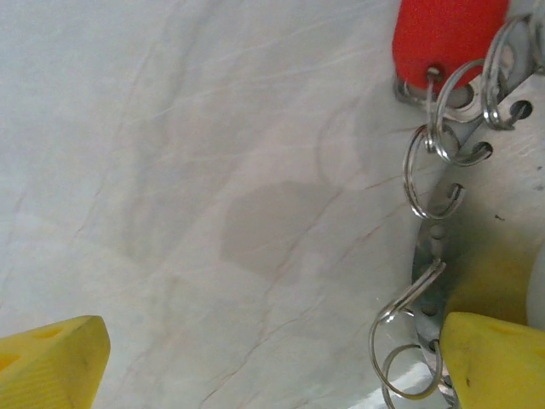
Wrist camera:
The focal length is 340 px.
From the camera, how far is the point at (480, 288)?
87mm
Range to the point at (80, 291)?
147mm
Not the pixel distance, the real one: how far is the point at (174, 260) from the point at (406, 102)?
93mm
